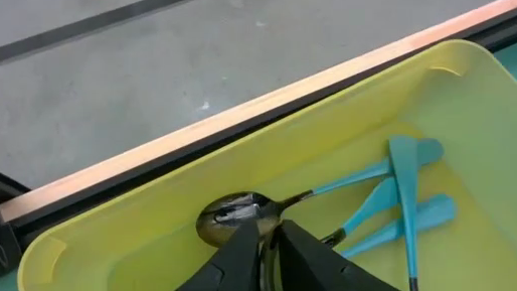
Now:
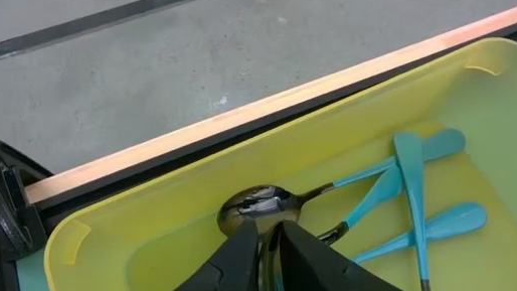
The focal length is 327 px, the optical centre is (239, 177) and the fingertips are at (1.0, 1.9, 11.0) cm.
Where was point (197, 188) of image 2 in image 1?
[176, 197]
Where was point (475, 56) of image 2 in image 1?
[438, 58]
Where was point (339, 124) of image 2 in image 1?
[312, 129]
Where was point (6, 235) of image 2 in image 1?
out of view
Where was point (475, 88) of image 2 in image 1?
[441, 88]
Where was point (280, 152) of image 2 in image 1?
[258, 157]
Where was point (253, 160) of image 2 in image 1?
[233, 166]
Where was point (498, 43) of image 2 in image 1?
[458, 45]
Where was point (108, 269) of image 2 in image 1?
[87, 284]
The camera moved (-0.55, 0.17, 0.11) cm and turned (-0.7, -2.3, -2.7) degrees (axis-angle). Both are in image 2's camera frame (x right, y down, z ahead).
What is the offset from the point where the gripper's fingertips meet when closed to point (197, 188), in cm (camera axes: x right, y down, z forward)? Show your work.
In image 1: (176, 197)
Lens distortion: small
With the camera's turn undone = (176, 197) rotated by (0.7, 2.3, 2.7) degrees = (189, 190)
Disparity in x = 189 − 197 = -8 px, too small to triangulate
Depth ≈ 17.5 cm
Right of the camera = (x − centre x) × depth / focal length = (197 − 239) × 17.5 / 327 = -2.2 cm
Down from the camera = (y − centre y) × depth / focal length = (188 − 177) × 17.5 / 327 = 0.6 cm
From the fingertips = (right, down, depth) − fingertips = (-2.2, 0.6, 17.5) − (1.0, 1.9, 11.0) = (-3.2, -1.3, 6.5) cm
Between the fingers? no
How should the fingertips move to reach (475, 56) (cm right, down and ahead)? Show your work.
In image 1: (438, 58)
Lens distortion: small
With the camera's turn undone = (438, 58) rotated by (0.7, 2.3, 2.7) degrees = (463, 60)
Disparity in x = 463 − 475 = -12 px
Pixels from centre = 463 − 239 = 224 px
Depth = (focal length × move right − pixels from centre × move ahead) / disparity = (327 × (-0.55) − 224 × 0.11) / (-12) = (-179.85 − 24.64) / (-12) = -204.49 / (-12) = 17.0 cm
Right of the camera ≈ 12.4 cm
Down from the camera ≈ -6.4 cm
From the fingertips = (right, down, depth) − fingertips = (12.4, -6.4, 17.0) − (1.0, 1.9, 11.0) = (11.4, -8.3, 6.0) cm
Between the fingers? no
